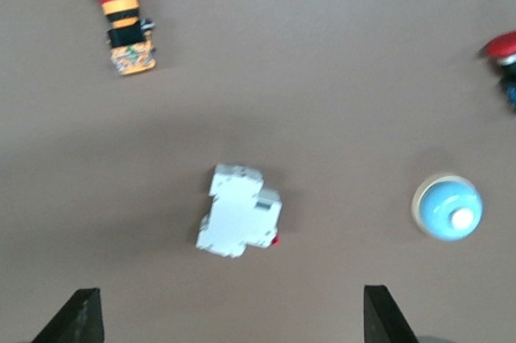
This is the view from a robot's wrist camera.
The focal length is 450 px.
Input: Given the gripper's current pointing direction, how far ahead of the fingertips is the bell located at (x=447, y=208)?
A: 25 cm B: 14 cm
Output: A
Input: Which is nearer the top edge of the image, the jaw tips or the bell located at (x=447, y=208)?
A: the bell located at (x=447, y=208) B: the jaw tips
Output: A
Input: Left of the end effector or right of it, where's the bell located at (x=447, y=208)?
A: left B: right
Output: B
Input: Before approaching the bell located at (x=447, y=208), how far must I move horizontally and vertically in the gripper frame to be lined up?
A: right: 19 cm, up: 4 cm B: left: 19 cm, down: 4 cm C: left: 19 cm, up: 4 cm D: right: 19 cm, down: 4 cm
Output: D
